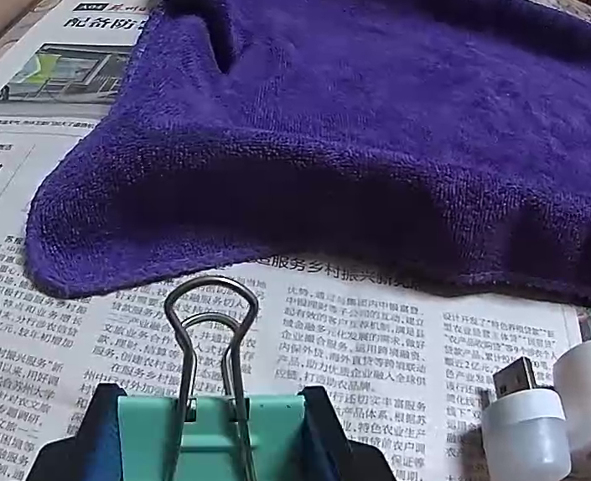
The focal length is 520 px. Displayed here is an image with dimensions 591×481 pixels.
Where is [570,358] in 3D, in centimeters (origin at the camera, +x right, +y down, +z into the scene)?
(7.9, 3.1, 12.9)

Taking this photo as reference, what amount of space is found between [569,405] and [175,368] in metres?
0.108

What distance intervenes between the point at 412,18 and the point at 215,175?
21.6 cm

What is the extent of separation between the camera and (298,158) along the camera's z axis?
0.462 ft

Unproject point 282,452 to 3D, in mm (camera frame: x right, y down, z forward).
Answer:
(-2, 46, 106)

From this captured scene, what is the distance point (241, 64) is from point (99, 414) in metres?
0.181

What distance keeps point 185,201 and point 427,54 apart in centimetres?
18.8

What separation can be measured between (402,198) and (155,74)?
0.292 feet

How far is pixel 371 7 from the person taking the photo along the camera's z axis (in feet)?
0.951

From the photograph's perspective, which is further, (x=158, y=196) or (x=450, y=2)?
(x=450, y=2)

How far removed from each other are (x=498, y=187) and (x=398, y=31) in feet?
0.587

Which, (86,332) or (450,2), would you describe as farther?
(450,2)

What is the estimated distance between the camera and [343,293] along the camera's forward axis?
156mm

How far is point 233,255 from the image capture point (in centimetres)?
15.6

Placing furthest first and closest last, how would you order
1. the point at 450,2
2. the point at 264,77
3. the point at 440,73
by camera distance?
the point at 450,2 > the point at 440,73 > the point at 264,77

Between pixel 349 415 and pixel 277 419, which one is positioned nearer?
pixel 277 419

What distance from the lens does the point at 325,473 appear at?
0.086 meters

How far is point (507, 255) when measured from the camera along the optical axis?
15.4 cm

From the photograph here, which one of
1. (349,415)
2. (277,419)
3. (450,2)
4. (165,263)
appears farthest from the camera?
(450,2)

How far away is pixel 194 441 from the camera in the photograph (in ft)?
0.337

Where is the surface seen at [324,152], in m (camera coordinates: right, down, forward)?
(0.008, -0.024, 0.141)

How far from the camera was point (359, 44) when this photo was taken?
26.2cm

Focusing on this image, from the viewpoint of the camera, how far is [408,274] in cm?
16.4
